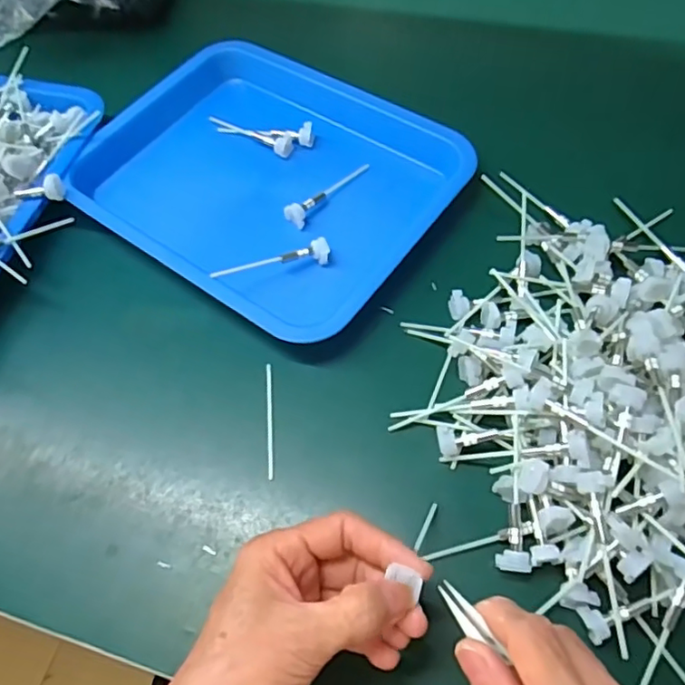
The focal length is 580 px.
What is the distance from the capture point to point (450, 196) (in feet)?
1.391

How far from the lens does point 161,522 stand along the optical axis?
349 millimetres

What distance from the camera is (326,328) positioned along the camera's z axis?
38.4cm

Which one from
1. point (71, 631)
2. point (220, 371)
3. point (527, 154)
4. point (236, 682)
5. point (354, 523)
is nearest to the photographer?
point (236, 682)

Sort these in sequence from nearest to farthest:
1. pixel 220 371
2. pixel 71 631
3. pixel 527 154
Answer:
pixel 71 631 < pixel 220 371 < pixel 527 154

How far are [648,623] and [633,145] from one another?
493mm

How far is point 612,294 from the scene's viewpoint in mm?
381

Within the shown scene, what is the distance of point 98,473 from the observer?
0.370 metres

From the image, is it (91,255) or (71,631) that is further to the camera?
(91,255)

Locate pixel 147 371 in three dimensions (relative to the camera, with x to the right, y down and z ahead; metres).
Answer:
(-0.134, 0.020, 0.397)

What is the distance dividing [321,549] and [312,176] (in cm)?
32.6

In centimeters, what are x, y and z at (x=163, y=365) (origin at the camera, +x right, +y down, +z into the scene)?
(-12.3, 1.6, 39.8)

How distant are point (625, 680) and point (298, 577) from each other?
0.174 meters

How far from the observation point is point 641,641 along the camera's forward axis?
0.296m

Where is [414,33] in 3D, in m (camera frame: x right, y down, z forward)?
(0.093, -0.399, 0.750)

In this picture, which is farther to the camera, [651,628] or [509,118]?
[509,118]

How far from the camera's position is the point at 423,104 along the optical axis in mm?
780

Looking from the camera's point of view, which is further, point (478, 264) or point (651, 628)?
point (478, 264)

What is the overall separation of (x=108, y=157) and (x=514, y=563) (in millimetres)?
442

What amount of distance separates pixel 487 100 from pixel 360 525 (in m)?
0.630

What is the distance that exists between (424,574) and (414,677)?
0.249 feet

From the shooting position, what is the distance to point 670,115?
0.577 metres

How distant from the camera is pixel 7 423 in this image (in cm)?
39.4
